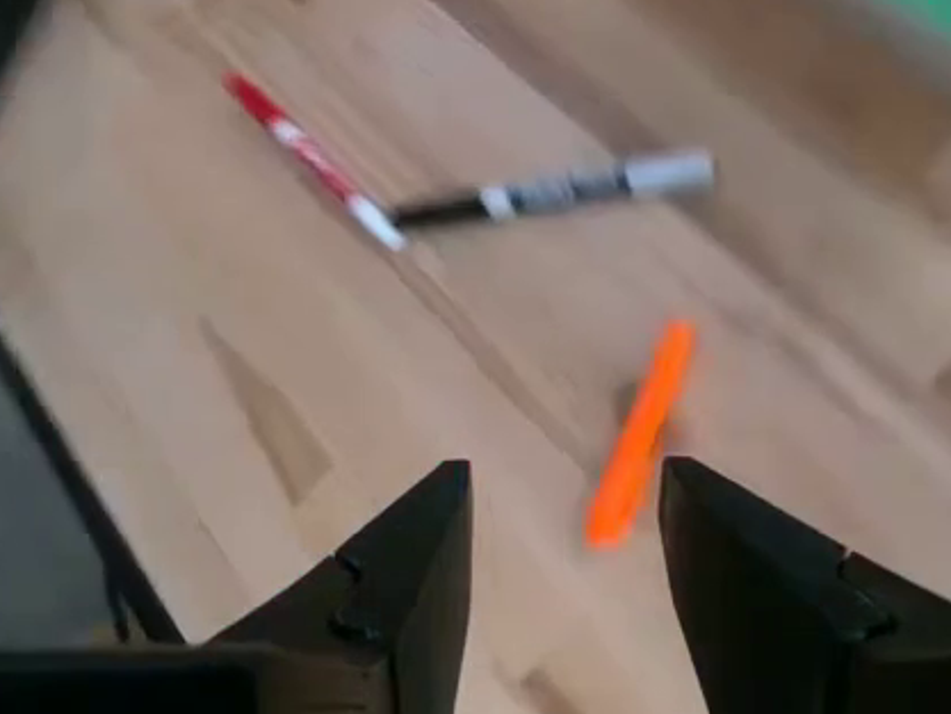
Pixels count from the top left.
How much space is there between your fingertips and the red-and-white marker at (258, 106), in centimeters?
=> approximately 31.3 centimeters
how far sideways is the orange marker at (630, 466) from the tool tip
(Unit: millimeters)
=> right 36 millimeters
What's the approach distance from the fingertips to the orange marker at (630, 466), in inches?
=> approximately 5.6 inches
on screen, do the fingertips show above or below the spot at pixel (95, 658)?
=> above
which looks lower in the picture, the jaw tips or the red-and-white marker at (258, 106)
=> the jaw tips
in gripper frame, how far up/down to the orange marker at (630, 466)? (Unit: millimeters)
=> down 75 millimeters
